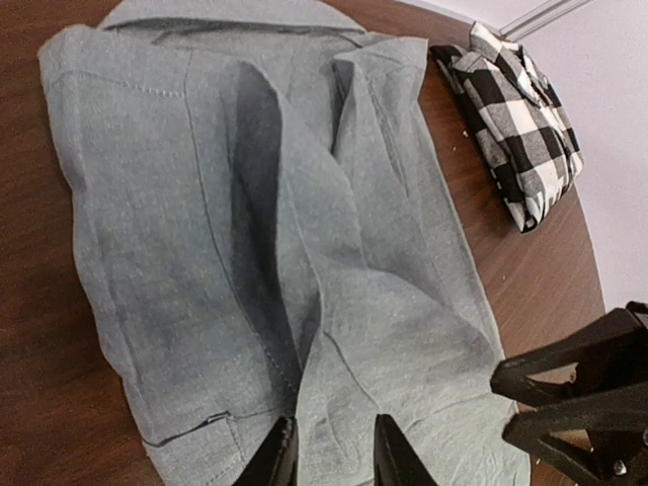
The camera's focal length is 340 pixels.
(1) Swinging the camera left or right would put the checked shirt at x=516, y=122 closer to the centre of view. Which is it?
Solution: right
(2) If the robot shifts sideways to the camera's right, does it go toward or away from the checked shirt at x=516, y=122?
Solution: toward
